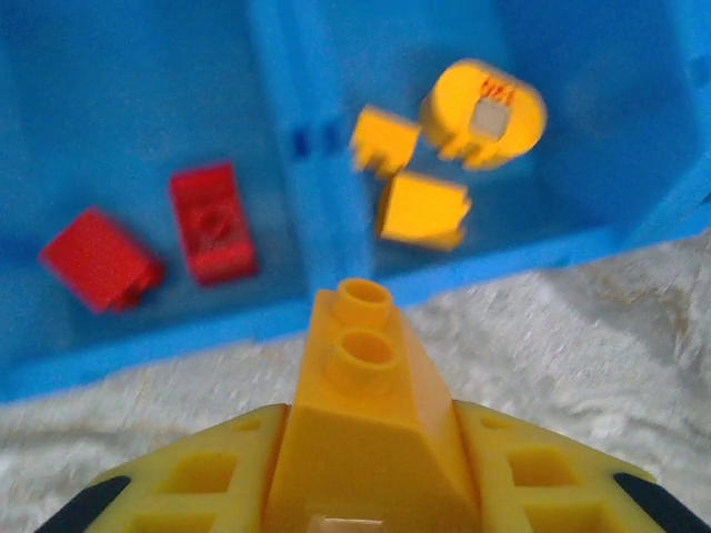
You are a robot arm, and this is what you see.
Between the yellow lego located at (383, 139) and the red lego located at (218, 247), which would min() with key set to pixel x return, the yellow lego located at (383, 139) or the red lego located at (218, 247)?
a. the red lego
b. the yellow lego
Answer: a. the red lego
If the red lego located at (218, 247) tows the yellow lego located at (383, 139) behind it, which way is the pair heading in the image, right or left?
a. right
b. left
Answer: b. left
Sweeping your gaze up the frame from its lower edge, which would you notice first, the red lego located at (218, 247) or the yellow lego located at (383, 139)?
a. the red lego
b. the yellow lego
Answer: a. the red lego
